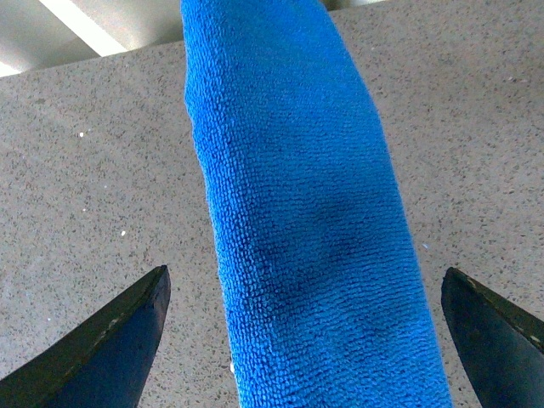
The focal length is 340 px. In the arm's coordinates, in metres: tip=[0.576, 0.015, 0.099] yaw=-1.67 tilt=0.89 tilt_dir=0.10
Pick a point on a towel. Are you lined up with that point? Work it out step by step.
Towel: at (297, 170)
Going straight down, the gripper lands at: (310, 290)
Offset right in the picture ≈ -0.005 m
Offset up in the picture ≈ 0.050 m
Picture right, in the arm's axes = (cos(yaw), sin(yaw)) = (cos(-1.67), sin(-1.67)) = (-0.099, -0.995)
Picture up, in the arm's axes = (-sin(yaw), cos(yaw)) = (0.995, -0.099)
Move = offset right * picture right + offset up * picture up = -0.005 * (-0.099, -0.995) + 0.050 * (0.995, -0.099) = (0.050, 0.000) m
New position = tip + move = (0.576, 0.015) + (0.050, 0.000) = (0.626, 0.015) m
Distance to move = sqrt(0.050^2 + 0.000^2) = 0.050 m
Lined up (within 0.02 m)? 0.050 >= 0.02, so no
